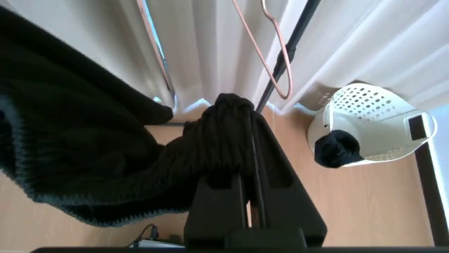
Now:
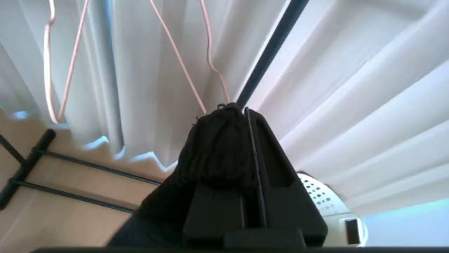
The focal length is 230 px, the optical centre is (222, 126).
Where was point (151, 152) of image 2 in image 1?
[202, 99]
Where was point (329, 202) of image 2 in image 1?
[389, 104]
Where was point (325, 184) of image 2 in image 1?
[384, 87]
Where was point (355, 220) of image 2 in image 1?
[419, 116]
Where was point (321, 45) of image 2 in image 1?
out of view
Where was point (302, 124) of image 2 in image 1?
[355, 32]
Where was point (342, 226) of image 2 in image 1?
[406, 125]
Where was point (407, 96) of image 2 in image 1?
out of view
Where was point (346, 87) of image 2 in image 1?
out of view
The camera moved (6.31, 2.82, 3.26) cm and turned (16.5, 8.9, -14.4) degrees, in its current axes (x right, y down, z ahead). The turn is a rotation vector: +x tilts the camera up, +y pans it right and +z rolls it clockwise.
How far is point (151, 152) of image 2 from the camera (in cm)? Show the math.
Match in image 1: (202, 99)
Lens distortion: small
Without the rotation = (202, 99) rotated by (-16.5, -8.9, 14.4) degrees = (164, 156)
Parallax in x = 164 - 151 = 13 px
Pixels from centre = 164 - 222 = -58 px
Depth = (focal length × move right - pixels from centre × move ahead) / parallax = (230 × 6.31 - (-58) × 3.26) / 13 = (1451.3 - (-189.08)) / 13 = 1640.38 / 13 = 126.2 cm
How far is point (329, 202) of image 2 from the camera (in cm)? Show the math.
Match in image 1: (389, 104)
Lens distortion: small
Without the rotation = (389, 104) rotated by (-16.5, -8.9, 14.4) degrees = (337, 205)
Parallax in x = 337 - 329 = 8 px, too small to triangulate
Estimated depth ≈ 114.9 cm
